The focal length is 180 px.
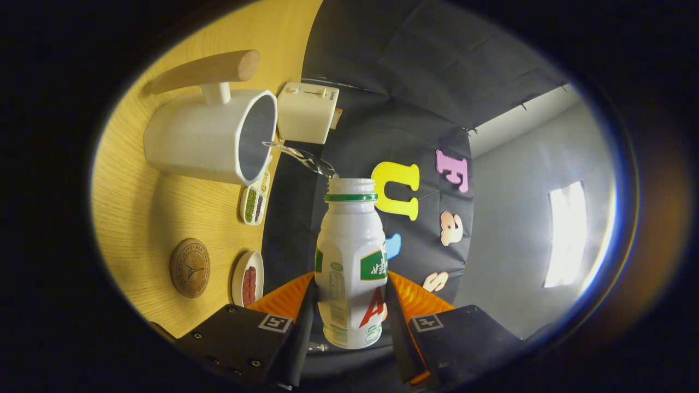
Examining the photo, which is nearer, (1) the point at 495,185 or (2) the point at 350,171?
(2) the point at 350,171

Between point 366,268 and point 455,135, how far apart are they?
1.766m

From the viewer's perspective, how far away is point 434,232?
101.9 centimetres

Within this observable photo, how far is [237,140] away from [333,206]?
0.251 ft

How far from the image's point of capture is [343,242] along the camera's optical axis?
10.8 centimetres

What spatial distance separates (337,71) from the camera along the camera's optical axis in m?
0.897

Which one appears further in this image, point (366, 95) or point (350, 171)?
point (366, 95)

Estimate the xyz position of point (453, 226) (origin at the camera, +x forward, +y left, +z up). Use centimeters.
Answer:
(108.6, -68.2, -17.9)

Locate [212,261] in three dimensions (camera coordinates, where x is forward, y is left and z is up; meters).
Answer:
(0.213, 0.235, -0.110)

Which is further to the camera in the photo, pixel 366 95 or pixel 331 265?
pixel 366 95

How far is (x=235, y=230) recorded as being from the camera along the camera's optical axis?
33.7cm

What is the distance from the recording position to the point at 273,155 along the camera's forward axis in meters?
0.610

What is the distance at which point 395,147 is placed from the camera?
41.23 inches

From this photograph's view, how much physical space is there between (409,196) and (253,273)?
2.912ft

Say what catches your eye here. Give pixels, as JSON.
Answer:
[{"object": "wooden handle", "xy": [211, 71]}, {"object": "green neck ring", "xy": [351, 197]}]

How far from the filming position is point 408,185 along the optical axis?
1.015m

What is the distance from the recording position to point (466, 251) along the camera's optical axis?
3.639ft

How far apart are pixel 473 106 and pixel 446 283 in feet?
5.765
